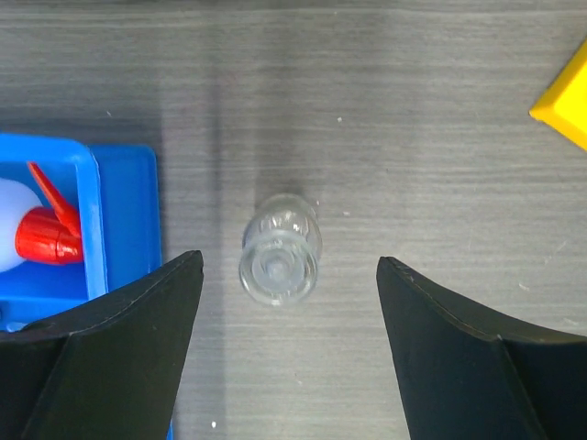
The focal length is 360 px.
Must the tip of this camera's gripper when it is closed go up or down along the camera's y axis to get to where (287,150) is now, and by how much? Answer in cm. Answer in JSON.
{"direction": "up", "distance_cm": 6.4}

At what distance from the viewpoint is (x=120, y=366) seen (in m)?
0.079

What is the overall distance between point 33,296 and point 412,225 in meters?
0.242

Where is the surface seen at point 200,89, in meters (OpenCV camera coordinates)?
(-0.062, -0.085, 0.234)

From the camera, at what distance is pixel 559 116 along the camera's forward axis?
22.2cm

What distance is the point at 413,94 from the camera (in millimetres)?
234

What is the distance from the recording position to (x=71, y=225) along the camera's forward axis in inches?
8.27

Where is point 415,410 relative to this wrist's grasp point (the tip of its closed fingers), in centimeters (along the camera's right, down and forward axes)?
(3.7, 3.6, -4.8)

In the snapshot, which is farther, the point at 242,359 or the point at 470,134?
the point at 242,359

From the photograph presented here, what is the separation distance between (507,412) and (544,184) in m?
0.235

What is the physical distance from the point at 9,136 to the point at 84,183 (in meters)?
0.038

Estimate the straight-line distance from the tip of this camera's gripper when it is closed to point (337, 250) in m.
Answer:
0.114

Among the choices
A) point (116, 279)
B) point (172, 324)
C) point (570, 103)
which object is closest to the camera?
point (172, 324)

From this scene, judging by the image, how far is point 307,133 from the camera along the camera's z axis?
0.240 m

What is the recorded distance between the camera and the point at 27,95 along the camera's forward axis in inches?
9.30

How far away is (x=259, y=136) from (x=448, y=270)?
16.6 centimetres

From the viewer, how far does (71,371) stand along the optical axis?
2.44 inches

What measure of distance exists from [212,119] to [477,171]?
7.21 inches

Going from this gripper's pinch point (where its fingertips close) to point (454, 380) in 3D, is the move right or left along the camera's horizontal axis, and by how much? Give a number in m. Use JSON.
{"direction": "right", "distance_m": 0.037}

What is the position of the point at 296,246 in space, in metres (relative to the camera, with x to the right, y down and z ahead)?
(0.001, 0.012, 0.165)

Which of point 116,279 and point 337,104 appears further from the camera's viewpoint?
point 337,104

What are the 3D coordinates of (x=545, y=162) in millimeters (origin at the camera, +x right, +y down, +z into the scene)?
(171, -39, 243)

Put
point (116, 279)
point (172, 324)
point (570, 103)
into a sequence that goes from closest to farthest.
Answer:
point (172, 324), point (116, 279), point (570, 103)

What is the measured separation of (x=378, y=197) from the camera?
0.249 metres

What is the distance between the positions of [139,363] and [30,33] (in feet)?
0.804

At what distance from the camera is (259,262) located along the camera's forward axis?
0.549 feet
